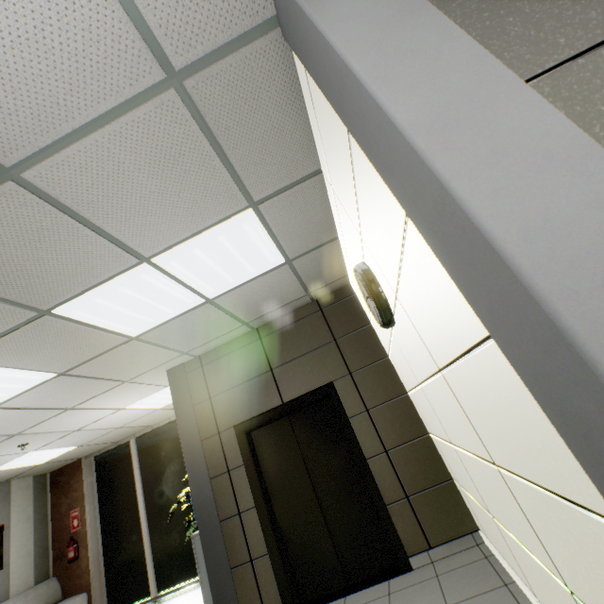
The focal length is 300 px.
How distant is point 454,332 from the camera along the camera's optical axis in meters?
1.19

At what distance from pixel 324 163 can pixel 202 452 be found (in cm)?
394

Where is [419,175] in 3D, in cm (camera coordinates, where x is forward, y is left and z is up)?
(80, -31, 34)

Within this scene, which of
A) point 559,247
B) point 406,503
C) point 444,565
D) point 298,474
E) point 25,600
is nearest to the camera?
point 559,247

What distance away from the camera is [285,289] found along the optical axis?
12.6ft

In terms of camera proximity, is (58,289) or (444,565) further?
(444,565)

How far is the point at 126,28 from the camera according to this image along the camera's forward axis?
127 centimetres

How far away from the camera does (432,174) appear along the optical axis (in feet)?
2.41

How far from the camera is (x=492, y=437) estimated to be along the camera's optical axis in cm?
134

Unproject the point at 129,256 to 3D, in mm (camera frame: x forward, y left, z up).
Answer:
(2377, 1356, 360)

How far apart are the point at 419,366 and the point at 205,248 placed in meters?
1.99

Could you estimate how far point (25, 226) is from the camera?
1853mm

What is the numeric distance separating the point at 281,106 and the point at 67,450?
8082 mm

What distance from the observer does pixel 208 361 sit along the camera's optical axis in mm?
4598

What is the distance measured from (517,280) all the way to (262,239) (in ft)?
7.90

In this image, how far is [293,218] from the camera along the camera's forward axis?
272 centimetres

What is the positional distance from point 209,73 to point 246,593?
495 cm

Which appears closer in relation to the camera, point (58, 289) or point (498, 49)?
point (498, 49)

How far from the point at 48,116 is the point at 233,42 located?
947 mm

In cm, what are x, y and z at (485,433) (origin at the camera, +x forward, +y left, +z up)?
(141, -86, -61)

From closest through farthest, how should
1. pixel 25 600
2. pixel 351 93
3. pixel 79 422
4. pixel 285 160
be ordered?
pixel 351 93
pixel 285 160
pixel 79 422
pixel 25 600

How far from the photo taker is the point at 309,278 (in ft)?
12.6

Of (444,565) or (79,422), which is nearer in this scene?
(444,565)
